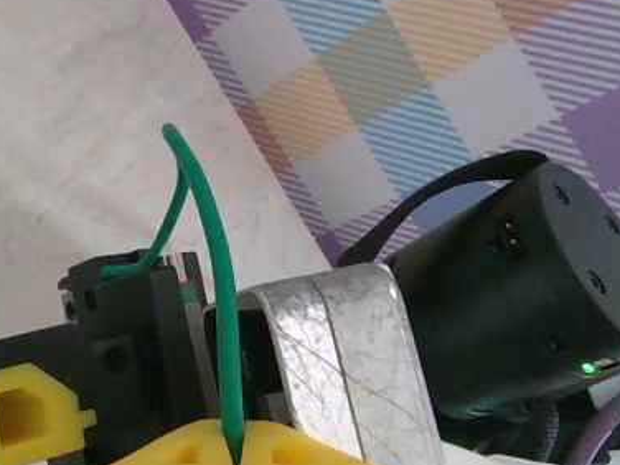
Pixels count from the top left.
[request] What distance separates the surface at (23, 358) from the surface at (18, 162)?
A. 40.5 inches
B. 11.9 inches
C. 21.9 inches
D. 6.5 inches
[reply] B. 11.9 inches
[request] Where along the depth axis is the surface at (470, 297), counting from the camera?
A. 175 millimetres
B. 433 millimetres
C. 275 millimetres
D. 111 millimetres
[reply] A. 175 millimetres
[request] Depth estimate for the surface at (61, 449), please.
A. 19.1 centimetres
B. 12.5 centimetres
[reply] B. 12.5 centimetres
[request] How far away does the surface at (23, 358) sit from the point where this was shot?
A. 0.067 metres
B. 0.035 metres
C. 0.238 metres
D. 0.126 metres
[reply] D. 0.126 metres
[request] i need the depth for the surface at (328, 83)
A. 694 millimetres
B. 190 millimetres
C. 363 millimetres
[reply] A. 694 millimetres
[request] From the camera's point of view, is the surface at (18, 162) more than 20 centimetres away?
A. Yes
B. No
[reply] A. Yes
